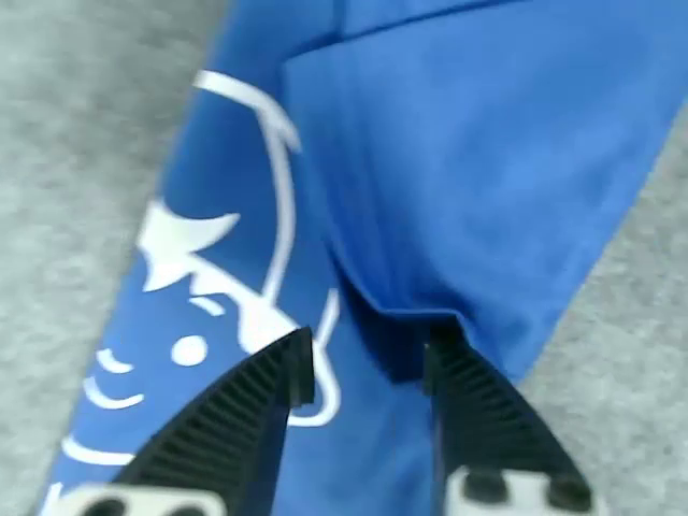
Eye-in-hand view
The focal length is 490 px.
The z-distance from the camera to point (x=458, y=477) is 3 inches.
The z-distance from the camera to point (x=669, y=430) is 6 inches.
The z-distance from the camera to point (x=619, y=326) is 5 inches.
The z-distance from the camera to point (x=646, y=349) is 5 inches.
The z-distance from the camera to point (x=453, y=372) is 4 inches.
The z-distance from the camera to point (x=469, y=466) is 3 inches.
